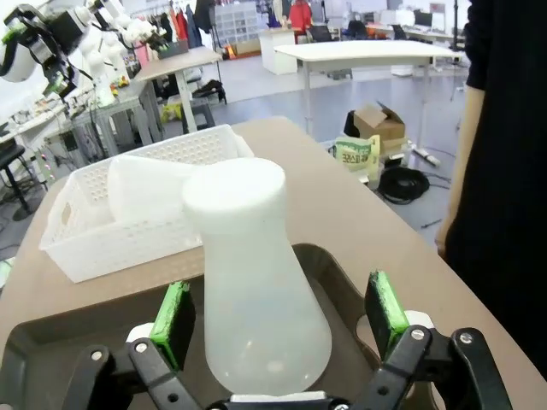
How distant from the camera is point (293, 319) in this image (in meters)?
0.178

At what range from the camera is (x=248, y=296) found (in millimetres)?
160

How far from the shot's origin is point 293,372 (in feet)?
0.625

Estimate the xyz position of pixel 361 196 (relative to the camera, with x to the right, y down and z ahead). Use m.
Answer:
(0.122, -0.020, 0.422)

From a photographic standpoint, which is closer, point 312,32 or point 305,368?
point 305,368

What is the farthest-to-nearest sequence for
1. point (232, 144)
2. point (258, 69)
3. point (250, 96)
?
point (258, 69), point (250, 96), point (232, 144)

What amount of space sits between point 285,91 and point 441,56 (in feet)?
9.248

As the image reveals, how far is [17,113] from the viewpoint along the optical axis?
1.656 meters

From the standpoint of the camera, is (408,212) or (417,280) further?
(408,212)

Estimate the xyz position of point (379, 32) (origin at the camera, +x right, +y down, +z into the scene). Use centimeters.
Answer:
(223.0, -378.3, 550.4)

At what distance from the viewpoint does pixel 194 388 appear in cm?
22.5

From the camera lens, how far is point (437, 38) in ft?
15.341

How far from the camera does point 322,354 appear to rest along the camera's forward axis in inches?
8.16

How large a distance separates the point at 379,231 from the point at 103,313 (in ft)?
1.069

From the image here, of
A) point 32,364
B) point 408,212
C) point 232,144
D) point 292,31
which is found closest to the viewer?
point 32,364

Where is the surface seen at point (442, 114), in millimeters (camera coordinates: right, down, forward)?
(1869, -1072, 2977)

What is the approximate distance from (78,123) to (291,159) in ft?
6.489

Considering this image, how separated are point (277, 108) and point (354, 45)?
1800 millimetres

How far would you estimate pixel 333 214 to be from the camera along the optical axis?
0.397 m

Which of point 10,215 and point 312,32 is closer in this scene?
point 10,215

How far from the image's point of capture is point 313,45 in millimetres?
1883

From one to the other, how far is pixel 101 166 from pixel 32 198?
9.858 ft

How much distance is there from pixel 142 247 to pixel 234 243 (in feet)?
0.797
